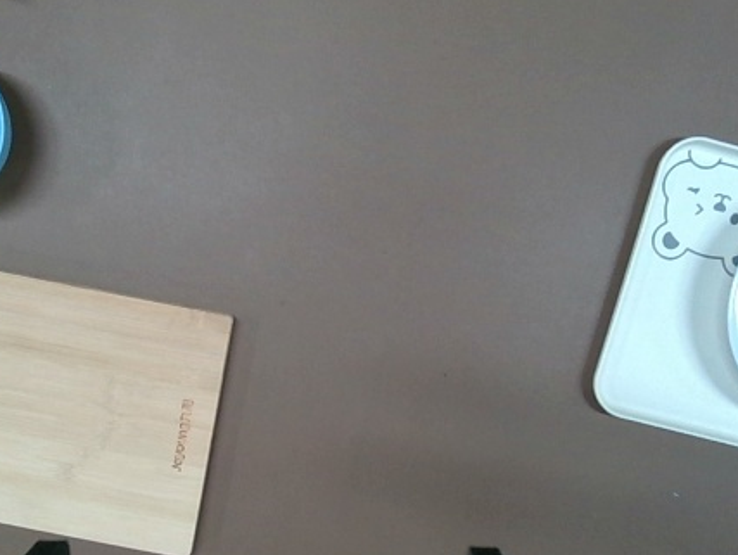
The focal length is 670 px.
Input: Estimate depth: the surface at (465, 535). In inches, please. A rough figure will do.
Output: Approximately 25 inches.
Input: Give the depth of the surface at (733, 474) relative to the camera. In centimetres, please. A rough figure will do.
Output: Approximately 67 centimetres.
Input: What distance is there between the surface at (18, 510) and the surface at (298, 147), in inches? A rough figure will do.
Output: Approximately 17 inches.
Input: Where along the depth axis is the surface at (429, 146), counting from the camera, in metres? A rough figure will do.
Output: Approximately 0.63 metres.
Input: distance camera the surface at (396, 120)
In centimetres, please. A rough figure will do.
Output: Approximately 63 centimetres.
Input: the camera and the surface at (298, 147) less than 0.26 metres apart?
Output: No.
